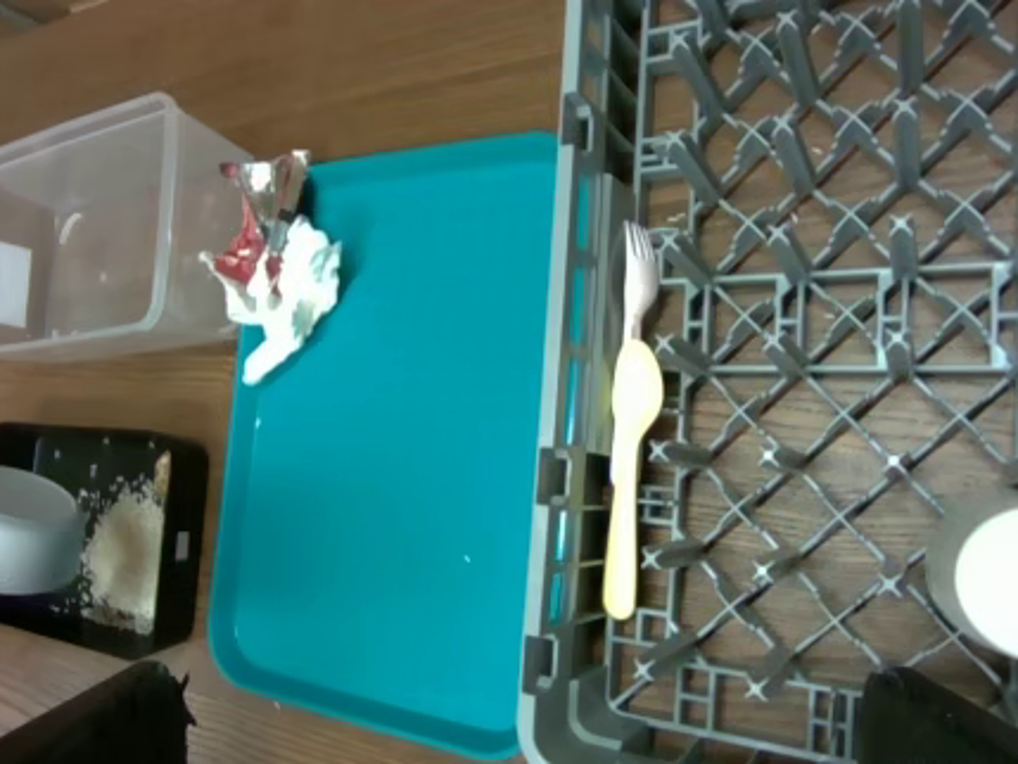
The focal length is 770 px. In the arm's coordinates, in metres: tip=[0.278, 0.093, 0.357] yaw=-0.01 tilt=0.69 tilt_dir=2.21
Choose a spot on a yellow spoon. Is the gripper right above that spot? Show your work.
Yellow spoon: at (639, 380)
Spot straight below the gripper: (818, 553)
Gap right in the image ≈ -0.086 m
Gap up in the image ≈ 0.092 m
Image right, in the arm's axes = (cos(yaw), sin(yaw)) = (cos(-0.01), sin(-0.01)) = (1.000, -0.010)
Image up, in the arm's axes = (-sin(yaw), cos(yaw)) = (0.010, 1.000)
Move = gap right × image right + gap up × image up = -0.086 × (1.000, -0.010) + 0.092 × (0.010, 1.000) = (-0.085, 0.093) m
Goal = tip + move = (0.278, 0.093) + (-0.085, 0.093) = (0.193, 0.186) m
Distance to move = √((-0.085)² + 0.093²) = 0.126 m
Lined up (within 0.02 m)? 0.126 ≥ 0.02, so no
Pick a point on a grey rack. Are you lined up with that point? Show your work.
Grey rack: at (836, 198)
Spot straight below the gripper: (818, 553)
Gap right in the image ≈ 0.016 m
Gap up in the image ≈ 0.195 m
Image right, in the arm's axes = (cos(yaw), sin(yaw)) = (cos(-0.01), sin(-0.01)) = (1.000, -0.010)
Image up, in the arm's axes = (-sin(yaw), cos(yaw)) = (0.010, 1.000)
Move = gap right × image right + gap up × image up = 0.016 × (1.000, -0.010) + 0.195 × (0.010, 1.000) = (0.018, 0.195) m
Goal = tip + move = (0.278, 0.093) + (0.018, 0.195) = (0.296, 0.288) m
Distance to move = √(0.018² + 0.195²) = 0.196 m
Lined up (within 0.02 m)? 0.196 ≥ 0.02, so no
